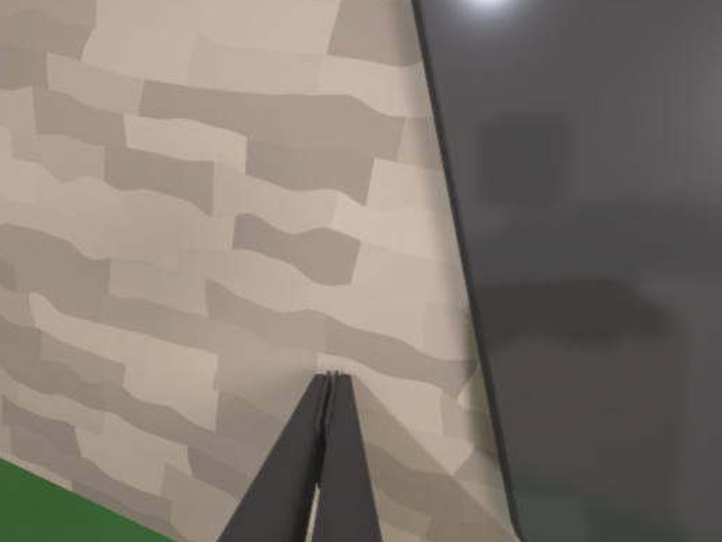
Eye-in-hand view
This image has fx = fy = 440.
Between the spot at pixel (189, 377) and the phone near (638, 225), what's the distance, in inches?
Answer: 4.3 in
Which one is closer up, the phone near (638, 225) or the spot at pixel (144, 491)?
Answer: The phone near (638, 225)
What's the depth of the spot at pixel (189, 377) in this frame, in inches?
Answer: 4.7 in
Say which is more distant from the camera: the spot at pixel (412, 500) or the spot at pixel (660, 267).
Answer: The spot at pixel (412, 500)
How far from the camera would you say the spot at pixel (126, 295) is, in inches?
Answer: 4.8 in
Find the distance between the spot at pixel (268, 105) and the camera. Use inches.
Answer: 3.8 in
